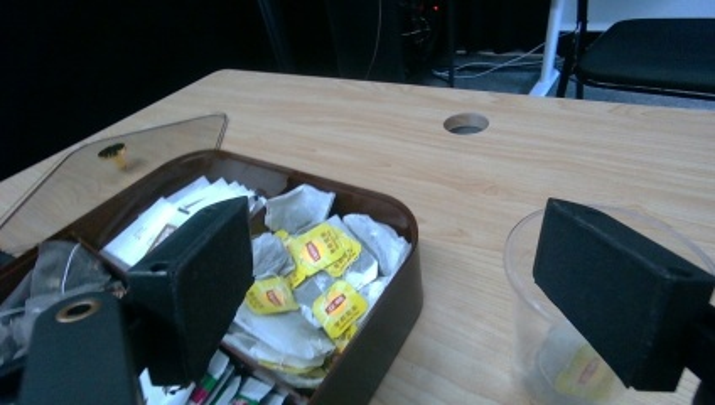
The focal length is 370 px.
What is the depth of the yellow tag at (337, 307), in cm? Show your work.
True size ≈ 2.6 cm
Edges: (323, 322), (355, 290)
Size in pixels = √((355 − 323)² + (322 − 290)²) = 45 px
Depth = focal length × true size ÷ size in pixels = 370 × 2.6 ÷ 45 = 21.4 cm
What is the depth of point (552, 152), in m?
0.348
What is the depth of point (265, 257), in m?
0.233
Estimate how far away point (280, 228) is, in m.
0.278
